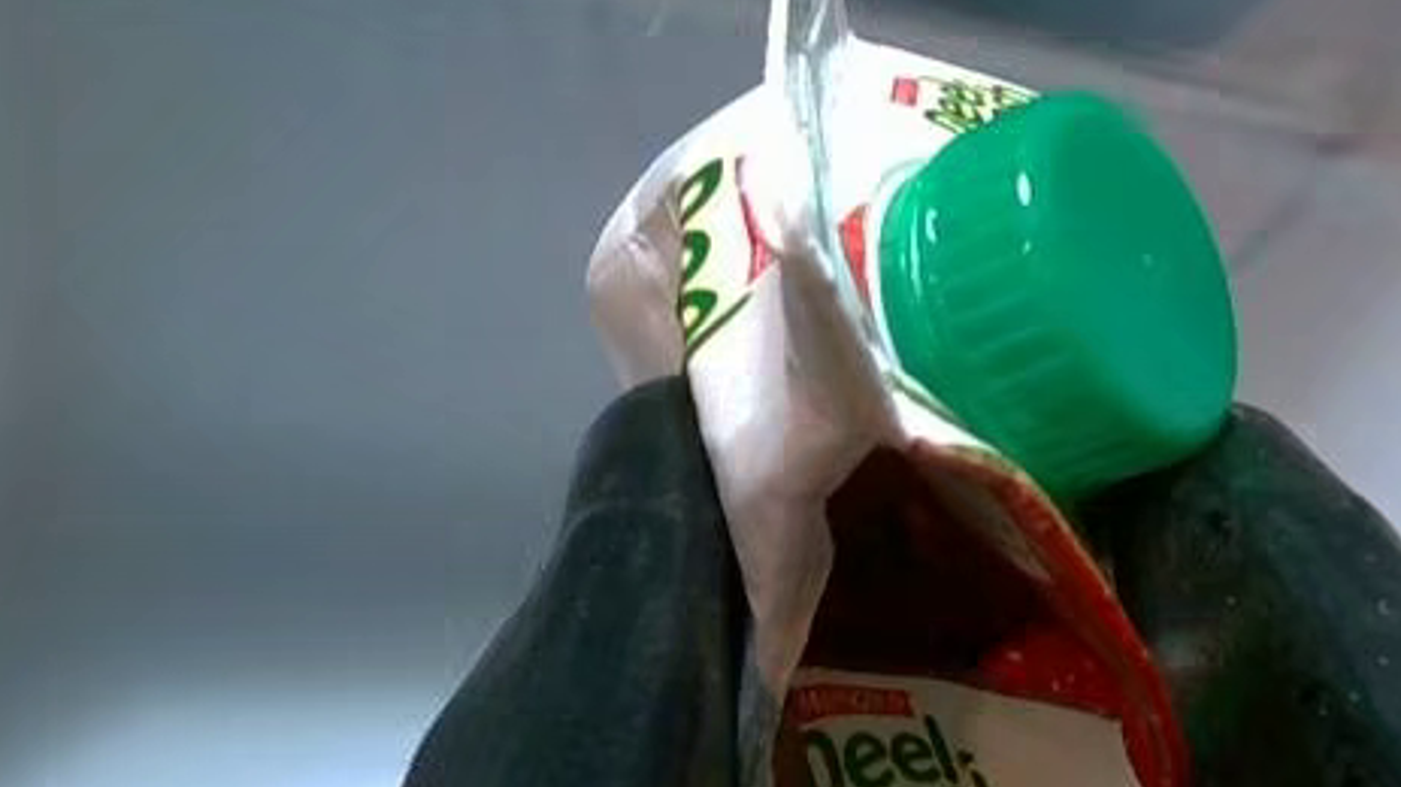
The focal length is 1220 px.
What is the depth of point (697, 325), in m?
0.080
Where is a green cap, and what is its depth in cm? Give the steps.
Position in the image: (1051, 261)
Edges: (973, 131), (1142, 470)
Apparent size = sqrt((1142 - 973)^2 + (470 - 131)^2) = 379 px
Physical size: about 2.4 cm
Depth = focal length * physical size / apparent size = 1220 * 2.4 / 379 = 7.7 cm
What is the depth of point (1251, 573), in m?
0.072
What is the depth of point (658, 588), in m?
0.065
